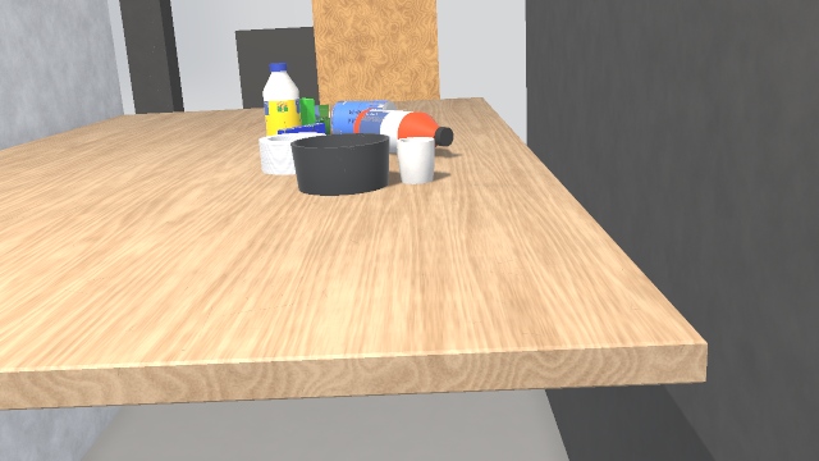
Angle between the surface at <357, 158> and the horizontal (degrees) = 85
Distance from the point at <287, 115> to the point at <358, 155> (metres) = 0.402
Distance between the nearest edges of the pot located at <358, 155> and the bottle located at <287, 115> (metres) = 0.273
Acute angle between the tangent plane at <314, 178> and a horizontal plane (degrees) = 85
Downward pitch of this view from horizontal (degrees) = 15
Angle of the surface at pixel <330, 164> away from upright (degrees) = 5
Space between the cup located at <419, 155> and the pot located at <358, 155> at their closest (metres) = 0.009
